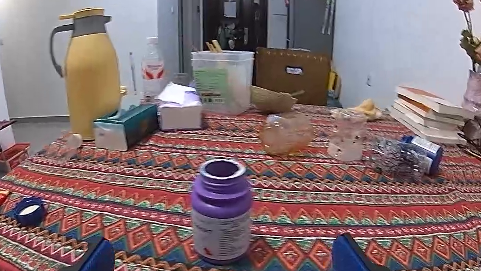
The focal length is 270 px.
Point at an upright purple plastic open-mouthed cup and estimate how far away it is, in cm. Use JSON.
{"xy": [222, 214], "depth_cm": 24.3}
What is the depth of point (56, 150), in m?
0.537
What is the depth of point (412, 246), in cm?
27.2
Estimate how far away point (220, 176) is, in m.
0.261
